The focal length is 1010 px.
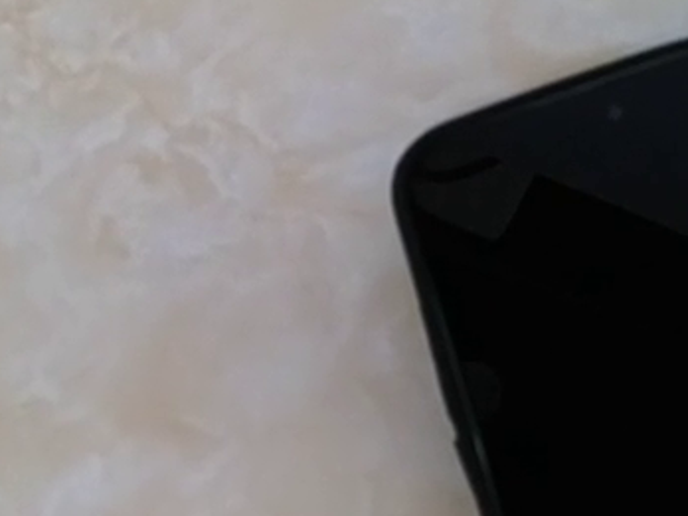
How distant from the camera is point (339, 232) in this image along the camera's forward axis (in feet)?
0.67

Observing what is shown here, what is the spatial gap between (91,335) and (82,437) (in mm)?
22

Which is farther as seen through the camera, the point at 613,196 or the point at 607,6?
the point at 607,6

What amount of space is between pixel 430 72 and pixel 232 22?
4.9 cm

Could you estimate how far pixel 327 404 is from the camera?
0.19 meters

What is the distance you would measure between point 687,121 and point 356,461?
0.09 metres

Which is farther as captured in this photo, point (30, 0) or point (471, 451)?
point (30, 0)

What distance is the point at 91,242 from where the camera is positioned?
0.719ft

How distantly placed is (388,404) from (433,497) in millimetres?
20

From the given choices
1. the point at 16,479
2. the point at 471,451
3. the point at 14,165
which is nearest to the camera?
the point at 471,451

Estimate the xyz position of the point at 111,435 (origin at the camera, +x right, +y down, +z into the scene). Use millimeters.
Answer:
(-48, 37, 202)

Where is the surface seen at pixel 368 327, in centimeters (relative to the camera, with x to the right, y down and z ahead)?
(0.5, 1.3, 19.6)

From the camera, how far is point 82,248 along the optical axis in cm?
21.9

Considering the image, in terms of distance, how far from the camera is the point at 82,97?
233 mm

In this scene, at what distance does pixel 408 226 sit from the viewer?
0.19 meters

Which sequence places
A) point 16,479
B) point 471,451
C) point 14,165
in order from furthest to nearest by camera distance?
point 14,165
point 16,479
point 471,451

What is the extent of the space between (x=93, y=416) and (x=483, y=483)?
3.31 inches

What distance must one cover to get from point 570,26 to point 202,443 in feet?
0.37

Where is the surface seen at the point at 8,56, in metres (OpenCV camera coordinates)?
(-0.084, -0.051, 0.244)

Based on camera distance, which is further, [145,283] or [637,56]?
[145,283]

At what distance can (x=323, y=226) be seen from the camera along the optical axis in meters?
0.21

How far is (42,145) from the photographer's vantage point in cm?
23.1

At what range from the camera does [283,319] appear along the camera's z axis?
0.20 meters
